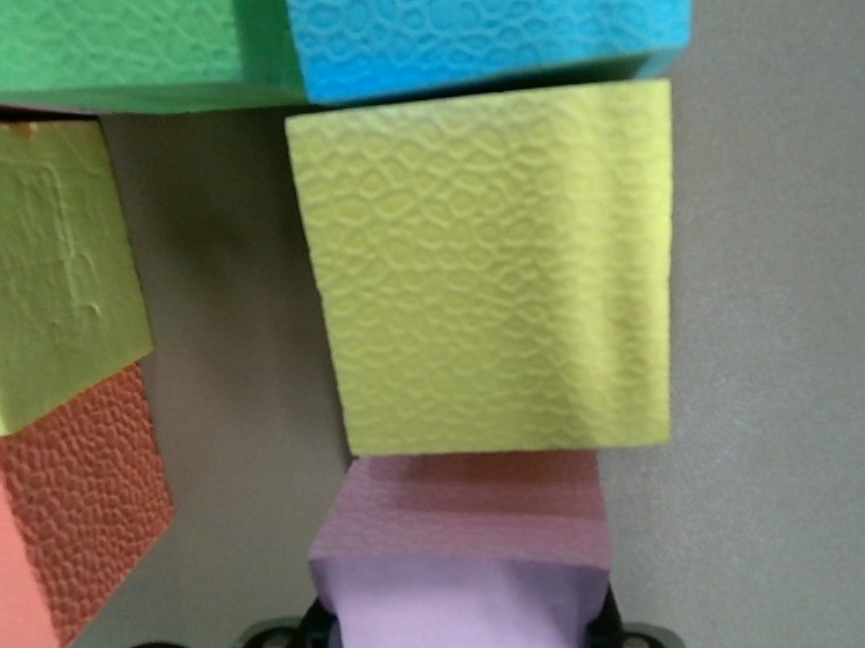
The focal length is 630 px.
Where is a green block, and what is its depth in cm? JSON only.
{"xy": [70, 326], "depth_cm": 14.8}
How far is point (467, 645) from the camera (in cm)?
12.7
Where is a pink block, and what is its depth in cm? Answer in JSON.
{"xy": [80, 504], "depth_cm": 15.9}
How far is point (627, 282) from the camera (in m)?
0.103
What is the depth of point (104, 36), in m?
0.098
